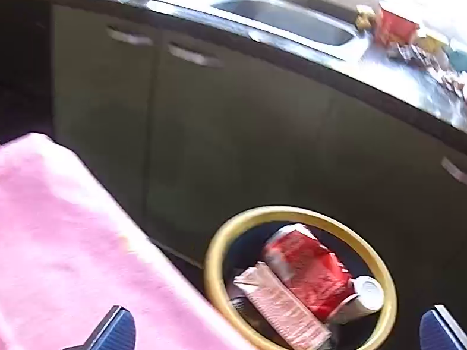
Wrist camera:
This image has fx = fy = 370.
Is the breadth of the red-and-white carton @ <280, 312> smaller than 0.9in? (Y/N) N.
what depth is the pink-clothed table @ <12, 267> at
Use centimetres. 26.3cm.
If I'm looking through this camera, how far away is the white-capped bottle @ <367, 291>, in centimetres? 43.0cm.
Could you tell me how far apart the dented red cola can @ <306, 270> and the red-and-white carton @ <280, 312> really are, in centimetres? 5.8cm.
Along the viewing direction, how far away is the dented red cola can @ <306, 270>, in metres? 0.405m.
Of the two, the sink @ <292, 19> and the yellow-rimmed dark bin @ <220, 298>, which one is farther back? The sink.
